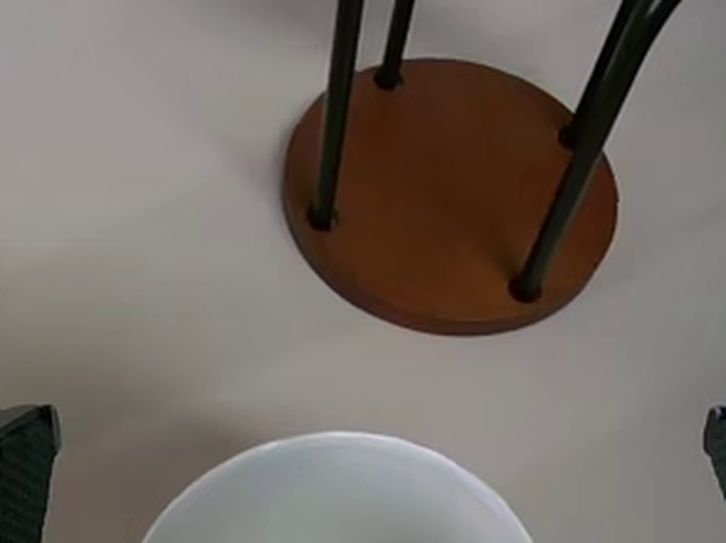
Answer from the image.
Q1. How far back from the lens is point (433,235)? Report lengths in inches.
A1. 11.9 inches

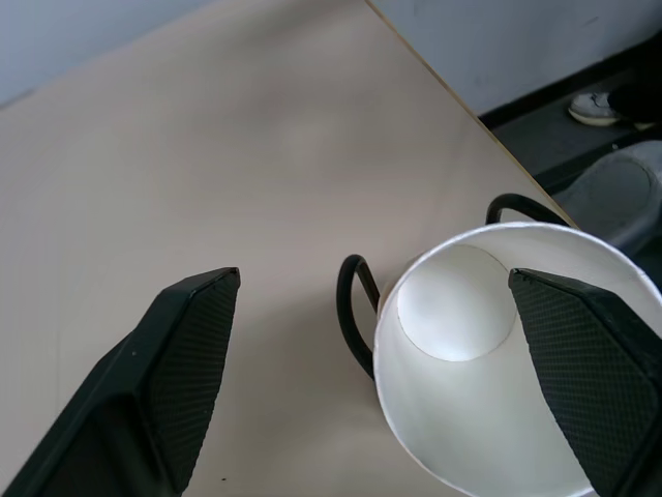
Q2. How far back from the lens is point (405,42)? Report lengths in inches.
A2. 15.4 inches

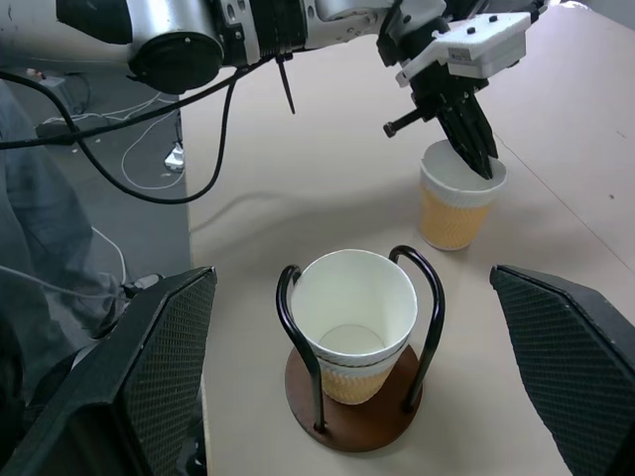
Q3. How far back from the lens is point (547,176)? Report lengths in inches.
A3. 17.7 inches

